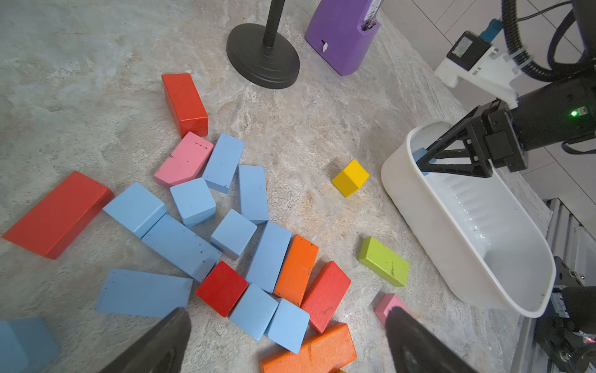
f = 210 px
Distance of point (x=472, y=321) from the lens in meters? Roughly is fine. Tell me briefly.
Point (x=472, y=321) has a depth from the camera of 0.27 m.
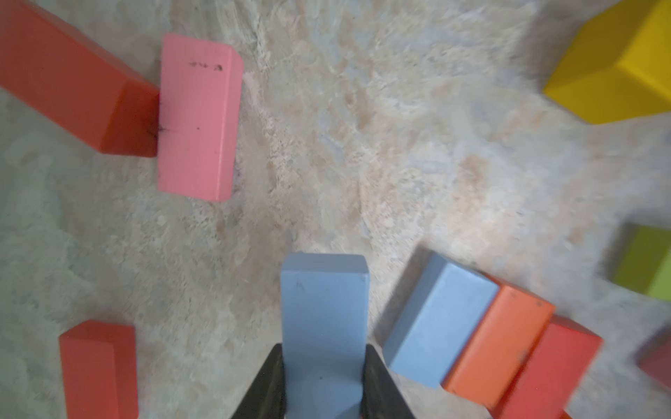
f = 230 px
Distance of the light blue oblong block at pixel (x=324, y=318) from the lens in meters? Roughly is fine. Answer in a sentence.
The light blue oblong block at pixel (x=324, y=318) has a depth from the camera of 0.07 m.
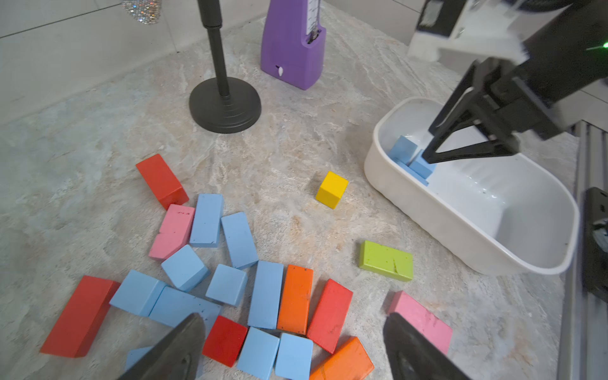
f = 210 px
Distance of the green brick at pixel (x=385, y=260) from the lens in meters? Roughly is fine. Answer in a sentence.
The green brick at pixel (x=385, y=260) has a depth from the camera of 0.24 m.
